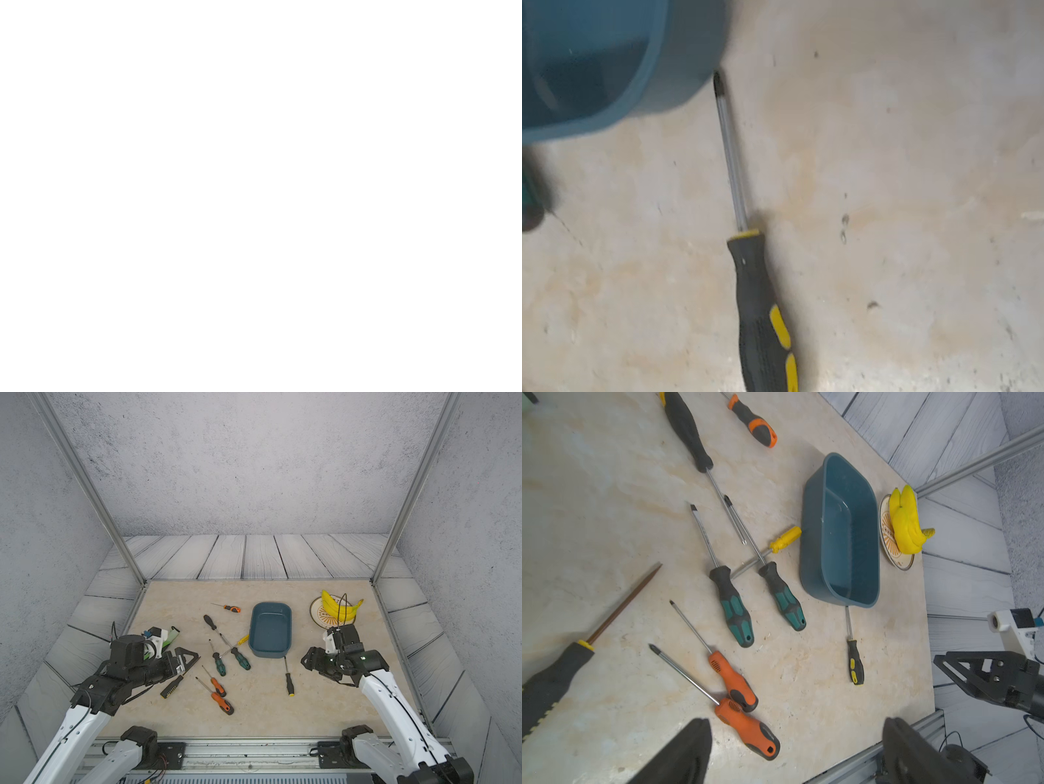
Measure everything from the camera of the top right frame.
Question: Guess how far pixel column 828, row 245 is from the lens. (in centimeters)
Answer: Somewhere near 23.0 centimeters.

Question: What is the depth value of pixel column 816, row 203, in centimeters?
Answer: 23.0 centimeters from the camera.

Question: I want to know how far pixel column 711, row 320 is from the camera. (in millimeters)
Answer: Depth: 262 millimeters.

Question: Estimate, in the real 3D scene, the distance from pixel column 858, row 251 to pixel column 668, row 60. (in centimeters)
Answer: I get 11.1 centimeters.

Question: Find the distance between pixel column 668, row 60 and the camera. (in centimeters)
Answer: Maybe 18.7 centimeters.

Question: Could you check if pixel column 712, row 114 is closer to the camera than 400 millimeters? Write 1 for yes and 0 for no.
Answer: 1

